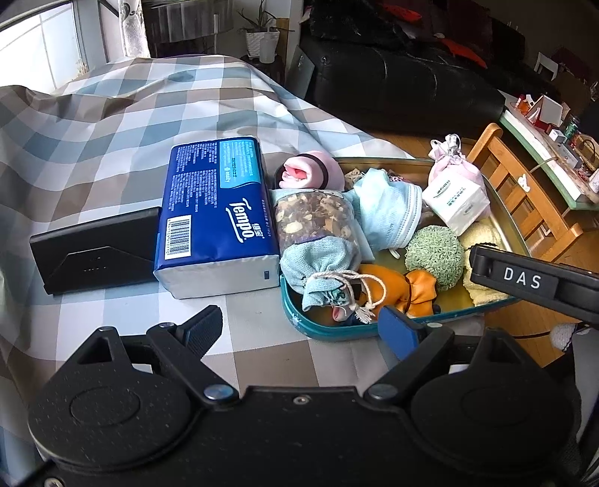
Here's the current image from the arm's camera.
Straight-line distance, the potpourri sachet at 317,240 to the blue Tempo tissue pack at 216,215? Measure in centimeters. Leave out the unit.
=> 8.4
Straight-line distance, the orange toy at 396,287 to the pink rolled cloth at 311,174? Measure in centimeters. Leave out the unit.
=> 12.0
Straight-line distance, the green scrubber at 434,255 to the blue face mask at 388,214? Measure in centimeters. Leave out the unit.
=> 5.7
